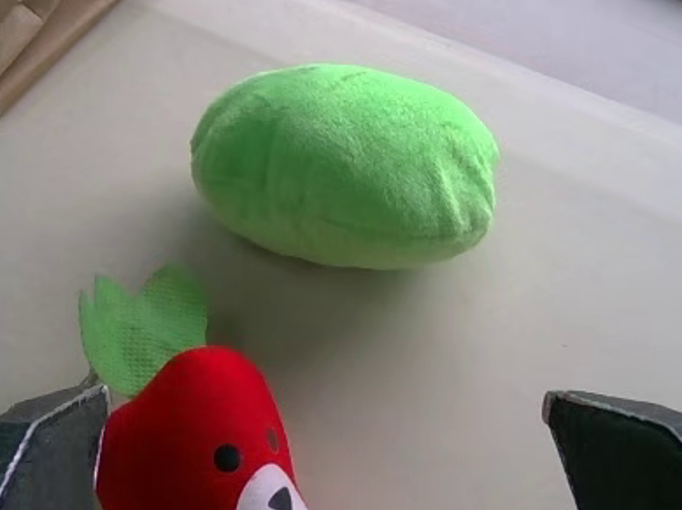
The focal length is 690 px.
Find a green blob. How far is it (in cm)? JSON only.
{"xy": [341, 165], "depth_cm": 18.5}
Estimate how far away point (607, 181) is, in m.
0.26
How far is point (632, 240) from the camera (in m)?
0.25
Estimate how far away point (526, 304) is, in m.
0.22
